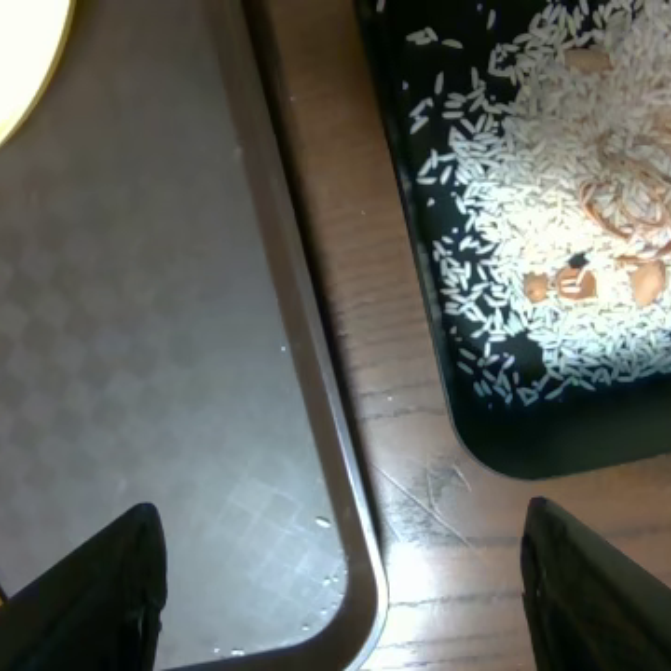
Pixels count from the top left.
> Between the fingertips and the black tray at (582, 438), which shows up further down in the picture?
The fingertips
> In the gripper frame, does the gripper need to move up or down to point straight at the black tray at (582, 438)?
Down
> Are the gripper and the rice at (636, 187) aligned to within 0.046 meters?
Nope
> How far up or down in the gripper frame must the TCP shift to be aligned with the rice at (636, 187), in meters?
Up 0.032 meters
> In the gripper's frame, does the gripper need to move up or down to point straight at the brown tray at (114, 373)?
Down
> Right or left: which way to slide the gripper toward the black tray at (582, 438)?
Right
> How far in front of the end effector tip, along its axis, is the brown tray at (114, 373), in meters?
0.128 meters
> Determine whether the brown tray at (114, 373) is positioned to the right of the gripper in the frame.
Nope
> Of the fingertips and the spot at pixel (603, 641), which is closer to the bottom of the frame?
The spot at pixel (603, 641)
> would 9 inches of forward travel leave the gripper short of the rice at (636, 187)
Nope
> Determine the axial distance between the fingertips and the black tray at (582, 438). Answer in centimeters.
9.9 centimeters
